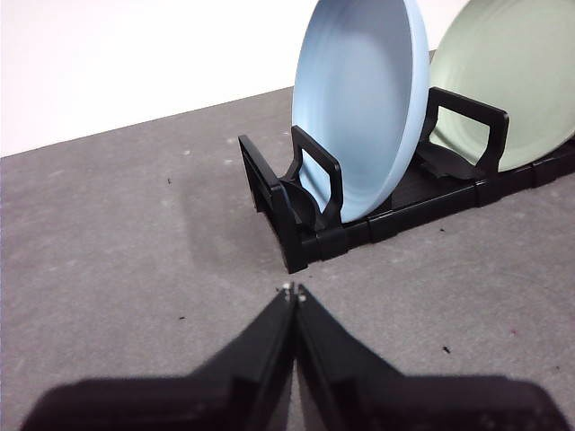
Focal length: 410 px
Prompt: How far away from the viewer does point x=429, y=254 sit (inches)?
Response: I'd say 13 inches.

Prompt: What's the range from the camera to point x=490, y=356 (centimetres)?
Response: Around 24 centimetres.

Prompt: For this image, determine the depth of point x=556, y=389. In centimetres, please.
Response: 22 centimetres, roughly.

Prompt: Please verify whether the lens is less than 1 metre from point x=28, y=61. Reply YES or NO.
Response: YES

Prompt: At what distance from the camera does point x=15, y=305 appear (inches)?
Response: I'd estimate 13 inches.

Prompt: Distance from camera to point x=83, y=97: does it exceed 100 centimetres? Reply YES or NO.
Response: NO

